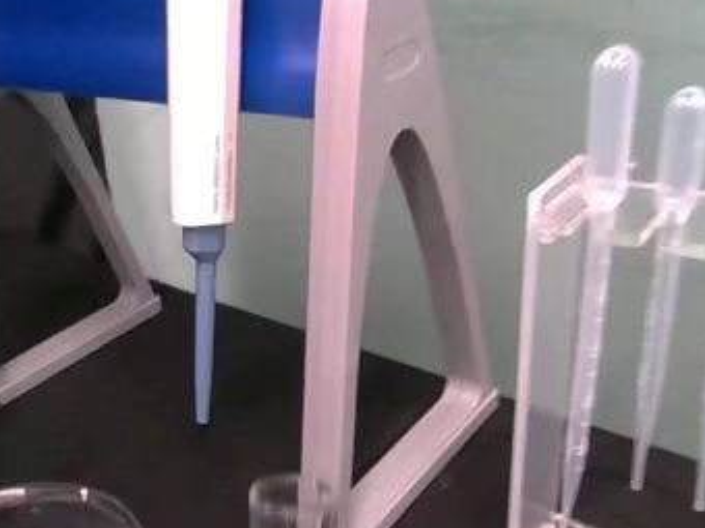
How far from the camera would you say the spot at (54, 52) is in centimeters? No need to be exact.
42

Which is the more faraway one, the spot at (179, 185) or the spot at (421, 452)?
spot at (421, 452)

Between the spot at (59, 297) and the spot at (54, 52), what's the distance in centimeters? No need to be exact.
29

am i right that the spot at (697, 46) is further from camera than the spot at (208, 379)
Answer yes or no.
Yes

